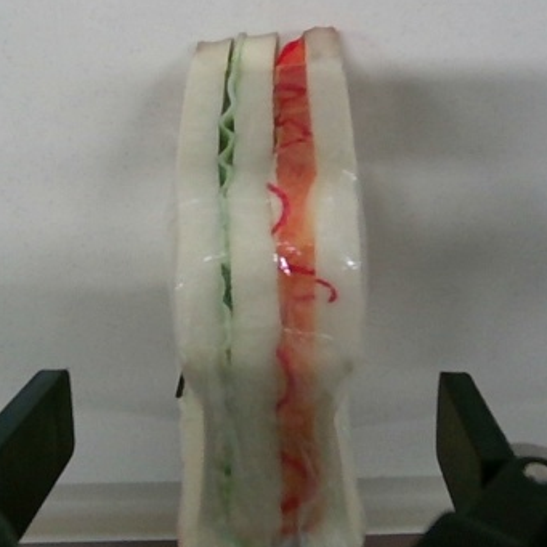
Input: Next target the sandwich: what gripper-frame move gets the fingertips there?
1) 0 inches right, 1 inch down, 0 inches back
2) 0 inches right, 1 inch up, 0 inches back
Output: 2)
